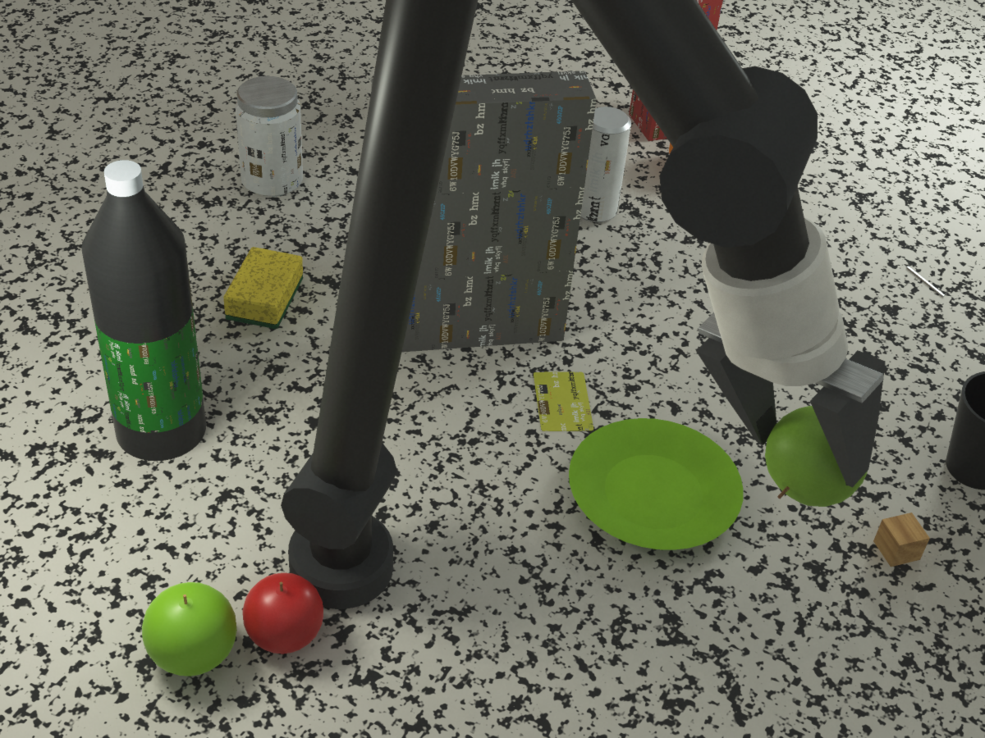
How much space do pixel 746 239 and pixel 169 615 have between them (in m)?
0.604

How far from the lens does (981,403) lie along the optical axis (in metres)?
1.369

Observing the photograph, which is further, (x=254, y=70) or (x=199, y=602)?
(x=254, y=70)

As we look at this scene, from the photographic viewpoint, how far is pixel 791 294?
31.06 inches

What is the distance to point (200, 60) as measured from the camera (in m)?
1.846

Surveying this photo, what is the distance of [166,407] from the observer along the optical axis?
127.7cm

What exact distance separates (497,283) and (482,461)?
0.190 m

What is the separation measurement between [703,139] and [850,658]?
0.647 metres

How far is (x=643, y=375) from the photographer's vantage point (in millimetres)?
1454

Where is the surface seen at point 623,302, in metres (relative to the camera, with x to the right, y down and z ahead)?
(0.147, -0.075, 1.538)

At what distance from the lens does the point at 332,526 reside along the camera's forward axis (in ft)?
3.731

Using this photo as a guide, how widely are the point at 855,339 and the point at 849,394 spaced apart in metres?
0.717

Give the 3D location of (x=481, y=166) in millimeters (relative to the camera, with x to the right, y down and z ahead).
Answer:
(-11, -193, 1304)

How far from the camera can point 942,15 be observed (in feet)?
6.790

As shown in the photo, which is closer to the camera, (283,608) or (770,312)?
(770,312)

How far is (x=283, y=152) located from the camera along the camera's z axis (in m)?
1.594
